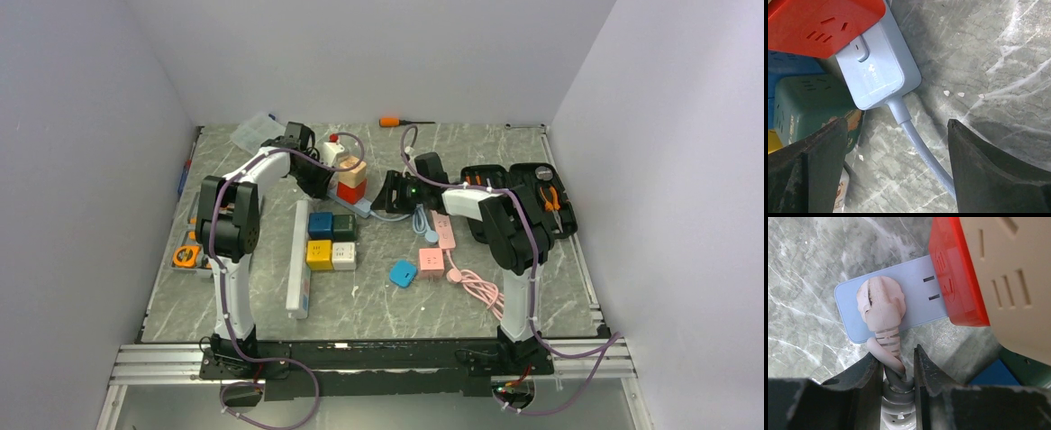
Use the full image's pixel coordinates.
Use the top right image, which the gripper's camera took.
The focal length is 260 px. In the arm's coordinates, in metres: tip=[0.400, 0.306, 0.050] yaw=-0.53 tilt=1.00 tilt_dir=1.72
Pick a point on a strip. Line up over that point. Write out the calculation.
Strip: pixel (879, 72)
Going straight down, the gripper lands at: (934, 113)
Offset right in the picture ≈ -0.021 m
Offset up in the picture ≈ 0.027 m
Picture right, in the arm's axes = (cos(yaw), sin(yaw)) = (cos(-0.53), sin(-0.53)) = (0.863, -0.506)
Picture up, in the arm's axes = (-sin(yaw), cos(yaw)) = (0.506, 0.863)
Move = offset right * picture right + offset up * picture up = -0.021 * (0.863, -0.506) + 0.027 * (0.506, 0.863) = (-0.004, 0.034) m
New position = tip + move = (0.400, 0.306) + (-0.004, 0.034) = (0.396, 0.340) m
Length of the move = sqrt((-0.004)^2 + 0.034^2) = 0.034 m
Already lined up (within 0.02 m)? 0.034 >= 0.02, so no
